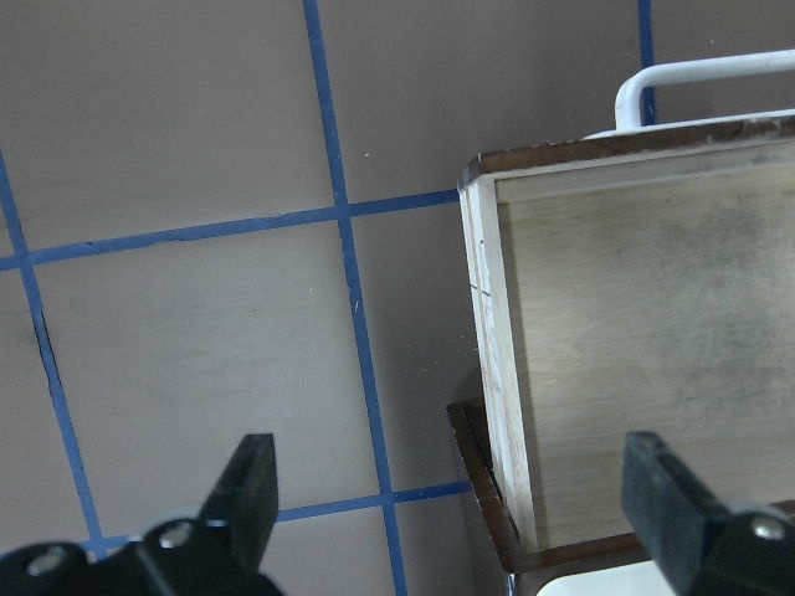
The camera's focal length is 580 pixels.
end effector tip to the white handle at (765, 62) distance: 266 millimeters
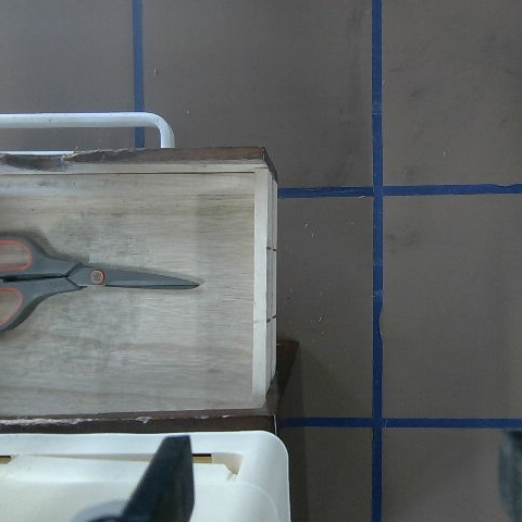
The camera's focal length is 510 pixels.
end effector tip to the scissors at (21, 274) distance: 343 millimeters
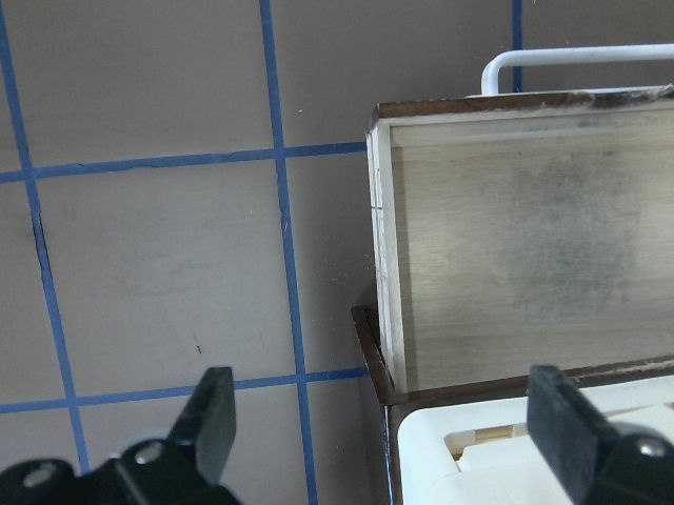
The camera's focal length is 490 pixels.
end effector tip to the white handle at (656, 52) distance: 335 millimeters
